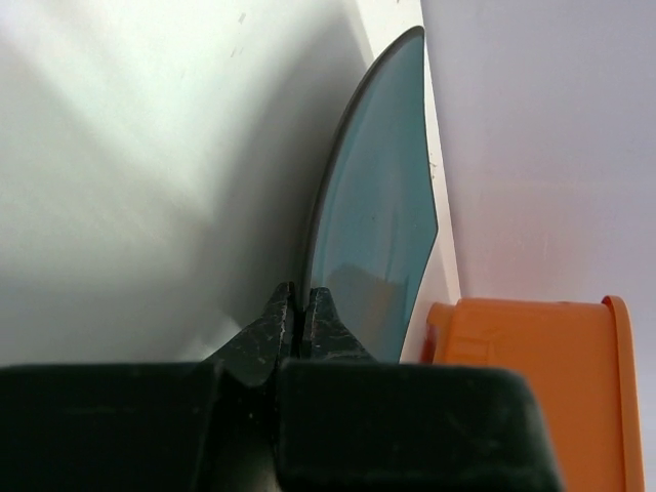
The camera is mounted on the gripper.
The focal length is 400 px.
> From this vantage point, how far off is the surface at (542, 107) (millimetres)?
354 mm
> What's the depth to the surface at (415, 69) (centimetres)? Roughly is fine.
21 cm
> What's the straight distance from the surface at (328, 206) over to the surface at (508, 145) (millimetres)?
323 mm
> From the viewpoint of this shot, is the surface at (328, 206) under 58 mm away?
no
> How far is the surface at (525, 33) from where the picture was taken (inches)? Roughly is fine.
12 in
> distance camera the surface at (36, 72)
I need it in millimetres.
85 mm
